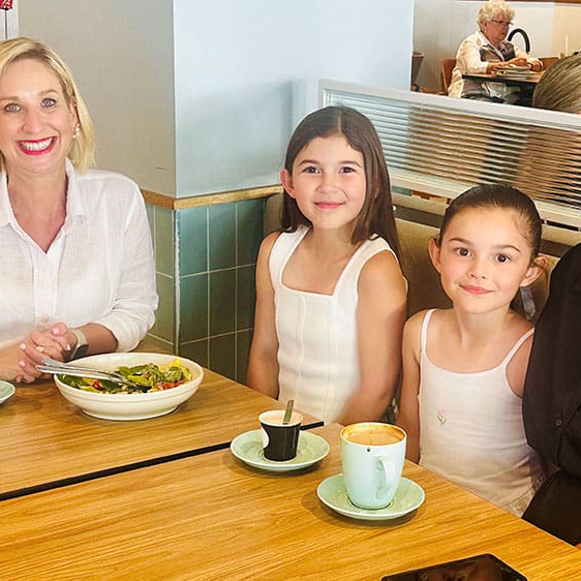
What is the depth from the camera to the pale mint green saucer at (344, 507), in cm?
151.1
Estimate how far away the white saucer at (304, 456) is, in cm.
167.8
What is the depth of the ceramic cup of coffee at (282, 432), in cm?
162.9
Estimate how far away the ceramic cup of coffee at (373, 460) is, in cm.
146.1
